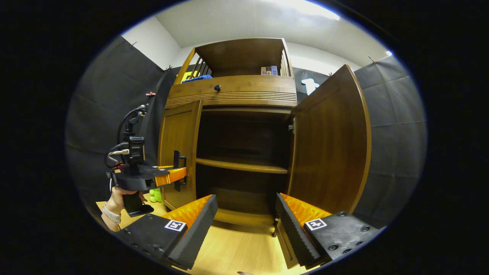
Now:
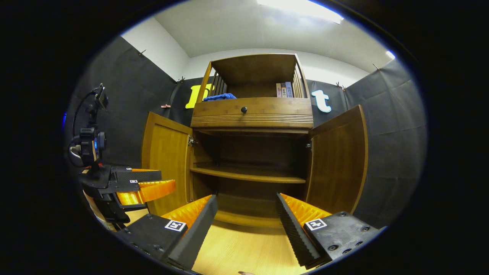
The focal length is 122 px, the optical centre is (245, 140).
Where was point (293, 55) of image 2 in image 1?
[280, 40]
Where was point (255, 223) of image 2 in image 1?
[230, 218]
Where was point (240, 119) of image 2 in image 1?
[213, 98]
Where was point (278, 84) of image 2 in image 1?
[263, 68]
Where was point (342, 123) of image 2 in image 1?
[329, 89]
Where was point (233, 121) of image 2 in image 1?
[205, 100]
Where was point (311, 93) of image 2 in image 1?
[301, 80]
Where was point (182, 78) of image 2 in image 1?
[170, 67]
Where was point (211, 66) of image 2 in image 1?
[195, 52]
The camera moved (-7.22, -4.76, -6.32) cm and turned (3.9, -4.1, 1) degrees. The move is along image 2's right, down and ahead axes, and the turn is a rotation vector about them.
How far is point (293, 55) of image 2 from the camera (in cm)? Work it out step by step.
Match in image 1: (280, 40)
Lens distortion: too large to triangulate
Depth by eye: about 56.7 cm
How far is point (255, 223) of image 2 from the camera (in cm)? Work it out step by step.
Match in image 1: (230, 218)
Lens distortion: too large to triangulate
Depth by eye: about 46.2 cm
